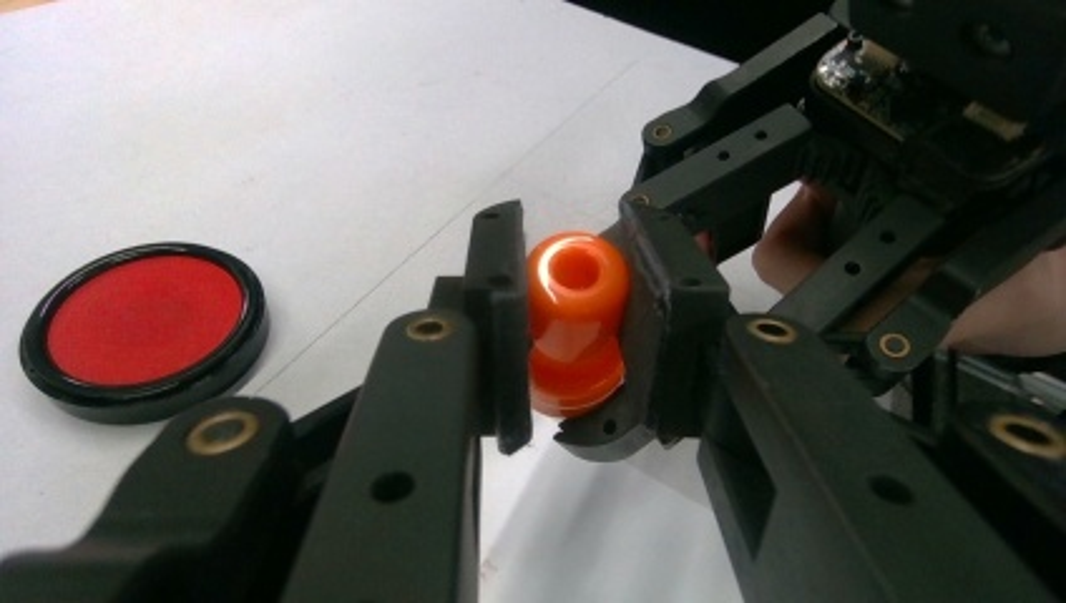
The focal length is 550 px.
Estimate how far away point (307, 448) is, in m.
0.069
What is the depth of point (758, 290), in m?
0.254
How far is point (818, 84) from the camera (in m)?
0.125
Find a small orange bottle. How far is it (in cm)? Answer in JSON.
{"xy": [579, 272], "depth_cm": 9.9}
